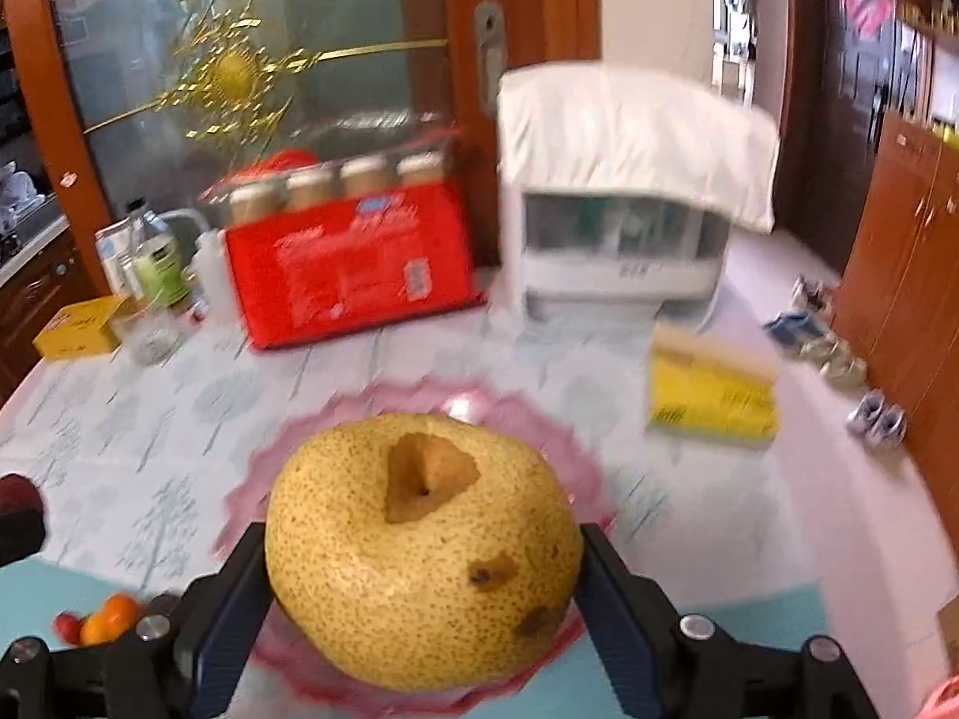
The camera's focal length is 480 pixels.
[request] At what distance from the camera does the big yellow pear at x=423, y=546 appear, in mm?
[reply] About 84 mm.
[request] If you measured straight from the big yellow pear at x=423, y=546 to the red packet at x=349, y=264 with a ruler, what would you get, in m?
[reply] About 0.487 m.
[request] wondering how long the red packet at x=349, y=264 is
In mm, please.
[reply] About 278 mm.
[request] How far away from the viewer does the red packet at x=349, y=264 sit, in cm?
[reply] About 52.9 cm.
